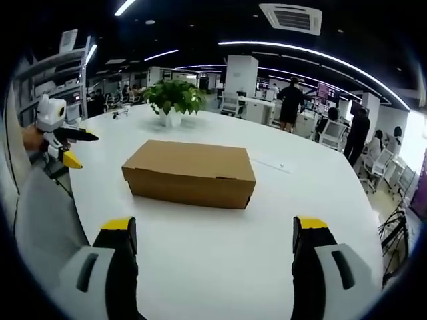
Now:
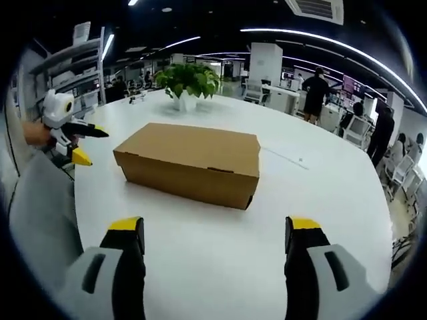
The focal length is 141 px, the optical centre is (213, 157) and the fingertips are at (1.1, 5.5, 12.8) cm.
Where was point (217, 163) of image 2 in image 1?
[220, 172]
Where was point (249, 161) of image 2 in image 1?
[245, 170]
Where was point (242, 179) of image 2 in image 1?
[242, 184]
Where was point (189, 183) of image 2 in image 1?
[197, 191]
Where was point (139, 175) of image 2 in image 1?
[147, 188]
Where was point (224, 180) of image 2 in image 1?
[228, 186]
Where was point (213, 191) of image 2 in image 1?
[217, 196]
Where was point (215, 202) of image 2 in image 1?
[217, 205]
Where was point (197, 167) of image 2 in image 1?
[205, 177]
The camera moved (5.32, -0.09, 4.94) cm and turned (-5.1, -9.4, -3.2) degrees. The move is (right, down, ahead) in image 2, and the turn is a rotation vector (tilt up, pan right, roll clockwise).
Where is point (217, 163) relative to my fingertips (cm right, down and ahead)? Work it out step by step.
Match in image 1: (220, 172)
Lens distortion: small
Without the rotation = (220, 172) rotated by (5.1, 9.4, 3.2) degrees = (243, 161)
Parallax in x = 243 - 217 = 26 px
Pixels from centre = 243 - 213 = 30 px
Depth = (focal length · move right - pixels from centre · move ahead) / parallax = (141 · 5.32 - 30 · 4.94) / 26 = (750.12 - 148.2) / 26 = 601.92 / 26 = 23.2 cm
Right of the camera ≈ 0.5 cm
Down from the camera ≈ 0.9 cm
From the fingertips = (right, down, depth) - fingertips = (0.5, 0.9, 23.2) - (1.1, 5.5, 12.8) = (-0.6, -4.6, 10.4) cm
Between the fingers? no
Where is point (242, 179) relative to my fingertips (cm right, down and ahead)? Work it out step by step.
Match in image 1: (242, 184)
Lens distortion: small
Without the rotation = (242, 184) rotated by (5.1, 9.4, 3.2) degrees = (265, 174)
Parallax in x = 265 - 242 = 23 px
Pixels from centre = 265 - 213 = 52 px
Depth = (focal length · move right - pixels from centre · move ahead) / parallax = (141 · 5.32 - 52 · 4.94) / 23 = (750.12 - 256.88) / 23 = 493.24 / 23 = 21.4 cm
Right of the camera = (x - centre x) · depth / focal length = (242 - 213) · 21.4 / 141 = 4.4 cm
Down from the camera = (y - centre y) · depth / focal length = (179 - 157) · 21.4 / 141 = 3.3 cm
From the fingertips = (right, down, depth) - fingertips = (4.4, 3.3, 21.4) - (1.1, 5.5, 12.8) = (3.3, -2.2, 8.6) cm
Between the fingers? no
